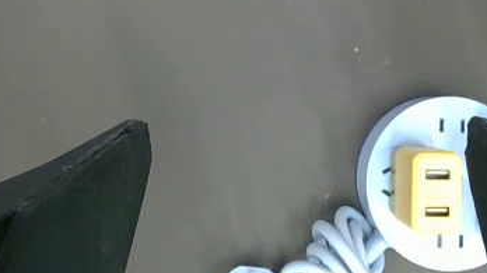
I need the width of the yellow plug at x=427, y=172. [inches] 1.4
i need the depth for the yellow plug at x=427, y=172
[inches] 10.6
